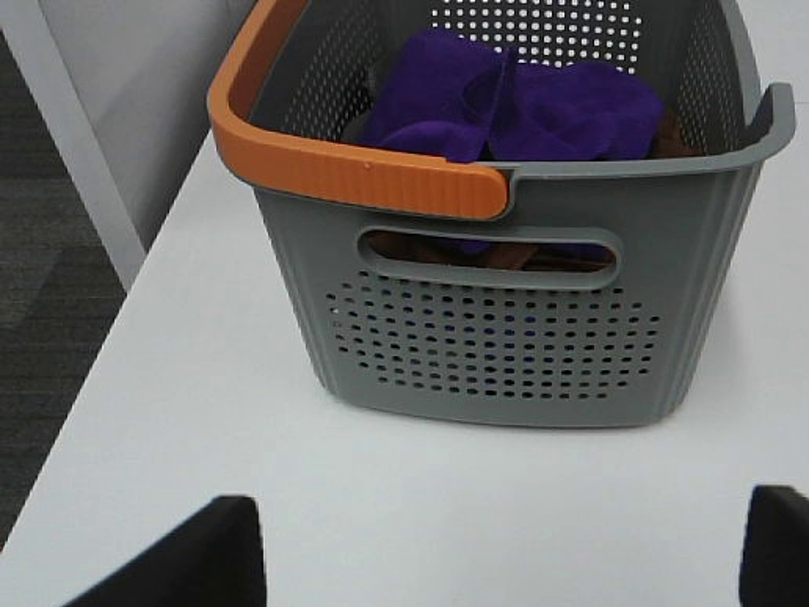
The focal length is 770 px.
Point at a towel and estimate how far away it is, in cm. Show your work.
Location: (519, 102)
Edges: (383, 83), (657, 132)
Apparent span = sqrt((657 - 383)^2 + (132 - 83)^2) = 278 px
Actual span: about 19.7 cm
Distance from the camera = focal length * actual span / apparent span = 770 * 19.7 / 278 = 54.6 cm
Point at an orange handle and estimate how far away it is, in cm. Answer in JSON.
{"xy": [353, 163], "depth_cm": 32.1}
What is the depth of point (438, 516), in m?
0.422
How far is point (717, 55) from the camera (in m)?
0.487
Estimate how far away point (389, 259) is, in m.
0.372
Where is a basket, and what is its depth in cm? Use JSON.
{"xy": [504, 338], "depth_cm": 40.1}
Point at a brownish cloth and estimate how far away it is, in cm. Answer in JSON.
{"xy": [504, 253], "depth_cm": 38.1}
